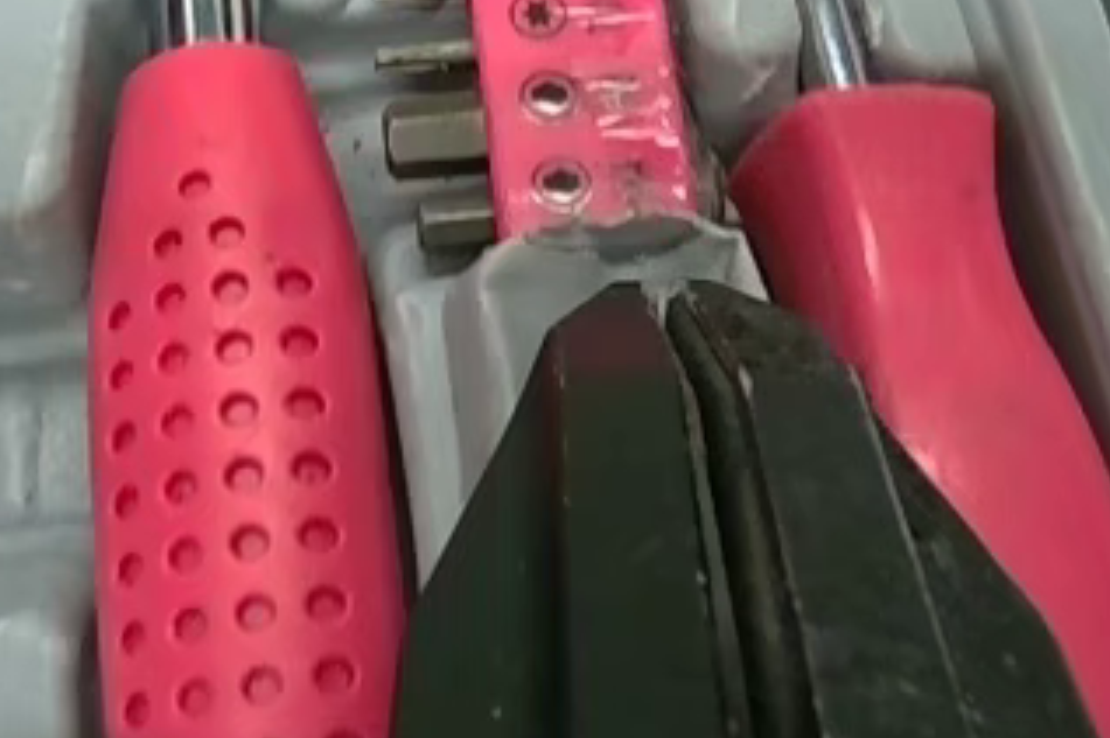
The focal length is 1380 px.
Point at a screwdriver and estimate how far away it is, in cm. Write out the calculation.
Pixel: (866, 197)
Edges: (770, 285), (996, 190)
Size in pixels = √((996 − 770)² + (285 − 190)²) = 245 px
Real size ≈ 1.9 cm
Depth = focal length × real size / size in pixels = 1380 × 1.9 / 245 = 10.7 cm
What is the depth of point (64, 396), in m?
0.108
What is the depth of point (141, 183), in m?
0.103
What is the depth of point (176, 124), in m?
0.104
